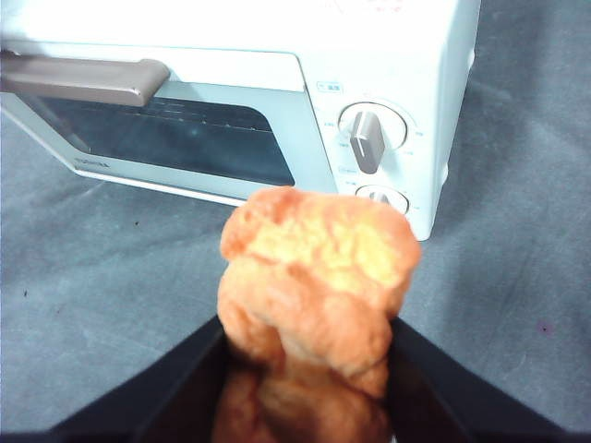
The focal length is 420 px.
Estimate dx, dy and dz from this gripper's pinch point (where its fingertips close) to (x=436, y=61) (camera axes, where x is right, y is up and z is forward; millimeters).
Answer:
(54, 95, 50)

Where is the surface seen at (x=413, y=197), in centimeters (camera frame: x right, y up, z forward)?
(7.1, 1.5, 26.7)

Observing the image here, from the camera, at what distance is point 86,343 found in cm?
37.0

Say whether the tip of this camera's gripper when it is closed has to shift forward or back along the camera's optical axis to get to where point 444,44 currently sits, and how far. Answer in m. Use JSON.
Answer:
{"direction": "forward", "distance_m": 0.048}

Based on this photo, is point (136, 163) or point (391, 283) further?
point (136, 163)

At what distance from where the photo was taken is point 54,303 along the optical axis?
1.313 ft

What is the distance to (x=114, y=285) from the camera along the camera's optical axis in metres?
0.395

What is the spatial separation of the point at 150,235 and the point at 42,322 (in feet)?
0.408

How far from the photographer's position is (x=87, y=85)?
9.15 inches

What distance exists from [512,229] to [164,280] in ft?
0.995

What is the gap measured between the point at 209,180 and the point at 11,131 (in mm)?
377

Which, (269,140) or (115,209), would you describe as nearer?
(269,140)

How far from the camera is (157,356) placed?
350 millimetres

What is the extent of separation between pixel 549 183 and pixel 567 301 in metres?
0.103

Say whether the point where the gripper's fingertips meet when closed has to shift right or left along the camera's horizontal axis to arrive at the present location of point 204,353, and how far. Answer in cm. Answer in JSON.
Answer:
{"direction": "left", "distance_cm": 2.3}

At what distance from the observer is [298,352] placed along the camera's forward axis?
90mm

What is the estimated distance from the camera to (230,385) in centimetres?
10.0

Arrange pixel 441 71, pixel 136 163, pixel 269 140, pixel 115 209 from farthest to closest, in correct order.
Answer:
pixel 115 209
pixel 136 163
pixel 269 140
pixel 441 71

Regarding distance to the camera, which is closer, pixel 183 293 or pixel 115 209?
pixel 183 293

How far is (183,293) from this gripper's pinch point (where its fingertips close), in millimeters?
276

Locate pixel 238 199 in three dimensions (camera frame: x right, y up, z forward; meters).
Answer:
(-0.057, 0.018, 0.367)

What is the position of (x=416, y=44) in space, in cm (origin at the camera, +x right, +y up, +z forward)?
(4.7, 7.2, 17.1)

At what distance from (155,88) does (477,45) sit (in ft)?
1.185

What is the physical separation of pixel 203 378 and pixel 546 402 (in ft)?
0.882

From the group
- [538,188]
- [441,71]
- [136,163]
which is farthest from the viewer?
[136,163]

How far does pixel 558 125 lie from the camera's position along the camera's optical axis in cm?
37.4

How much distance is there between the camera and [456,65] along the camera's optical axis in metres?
0.224
